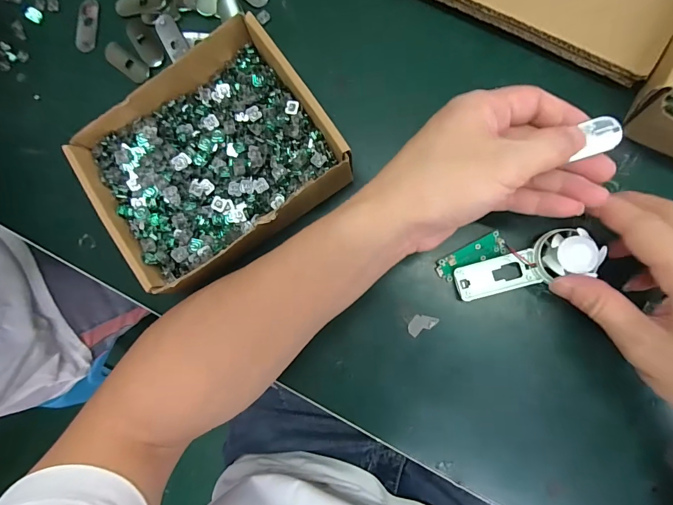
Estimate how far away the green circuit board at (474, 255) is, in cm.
27.4
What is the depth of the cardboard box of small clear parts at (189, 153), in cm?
28.3
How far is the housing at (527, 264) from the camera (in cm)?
26.3
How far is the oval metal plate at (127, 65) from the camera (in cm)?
33.2
